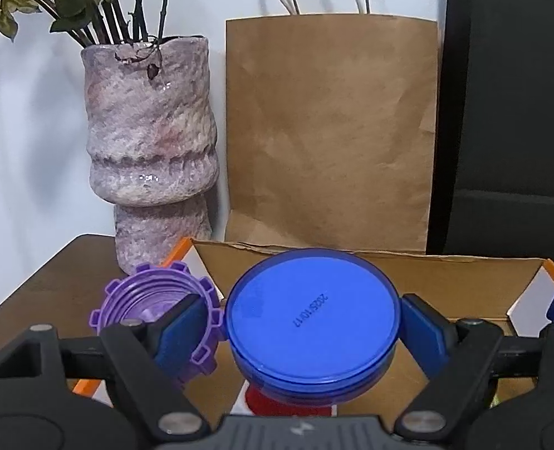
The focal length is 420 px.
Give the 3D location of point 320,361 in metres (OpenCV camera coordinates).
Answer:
(0.013, 0.043, 0.127)

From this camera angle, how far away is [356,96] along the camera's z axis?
1.141 feet

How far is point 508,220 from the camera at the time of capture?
12.55 inches

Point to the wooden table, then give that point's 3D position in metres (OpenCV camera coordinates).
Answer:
(44, 290), at (-0.249, 0.073, 0.393)

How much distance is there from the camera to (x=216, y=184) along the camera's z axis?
46.4 cm

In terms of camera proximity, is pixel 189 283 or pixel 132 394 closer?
pixel 132 394

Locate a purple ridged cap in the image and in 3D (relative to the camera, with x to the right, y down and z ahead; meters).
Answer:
(136, 298), at (-0.056, 0.029, 0.156)

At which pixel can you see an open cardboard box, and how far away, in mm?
(473,268), 328 mm

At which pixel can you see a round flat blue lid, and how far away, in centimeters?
(313, 321), 14.0 centimeters

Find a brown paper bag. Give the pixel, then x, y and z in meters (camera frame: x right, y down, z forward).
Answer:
(331, 129), at (0.048, -0.085, 0.362)

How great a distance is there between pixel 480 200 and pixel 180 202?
10.72 inches

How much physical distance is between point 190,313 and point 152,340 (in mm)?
23

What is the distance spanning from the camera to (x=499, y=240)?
327 mm

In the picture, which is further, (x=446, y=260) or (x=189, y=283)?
(x=446, y=260)

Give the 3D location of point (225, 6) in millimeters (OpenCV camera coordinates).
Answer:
(-57, -228, 392)

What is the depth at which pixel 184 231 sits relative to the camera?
406 mm

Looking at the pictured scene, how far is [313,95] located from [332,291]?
253 mm

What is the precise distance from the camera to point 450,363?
0.081m

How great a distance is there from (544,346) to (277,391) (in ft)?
0.265

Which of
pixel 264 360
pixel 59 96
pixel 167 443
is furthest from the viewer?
pixel 59 96

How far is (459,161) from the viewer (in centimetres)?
30.9

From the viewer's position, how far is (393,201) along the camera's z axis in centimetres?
36.5
